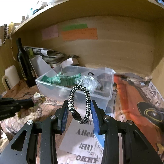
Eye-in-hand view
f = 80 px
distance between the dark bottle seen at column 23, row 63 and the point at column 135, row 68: 58.4 centimetres
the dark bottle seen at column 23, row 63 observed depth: 31.2 centimetres
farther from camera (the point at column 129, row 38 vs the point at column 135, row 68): the point at column 135, row 68
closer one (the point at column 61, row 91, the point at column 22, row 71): the point at column 61, row 91
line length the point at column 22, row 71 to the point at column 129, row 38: 56.3 centimetres
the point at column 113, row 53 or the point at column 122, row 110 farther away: the point at column 113, row 53
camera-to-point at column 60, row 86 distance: 21.3 centimetres
